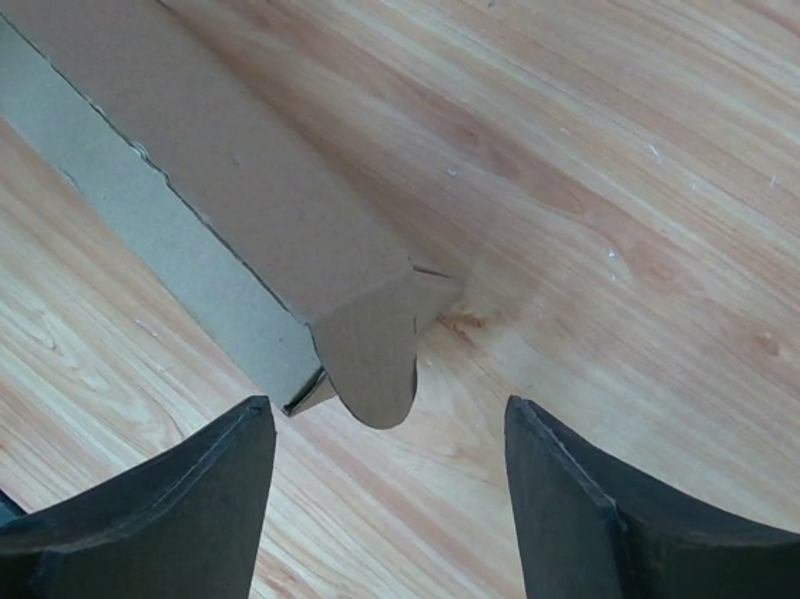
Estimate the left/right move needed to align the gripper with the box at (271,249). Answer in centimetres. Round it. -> left by 2
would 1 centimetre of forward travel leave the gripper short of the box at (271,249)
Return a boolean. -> True
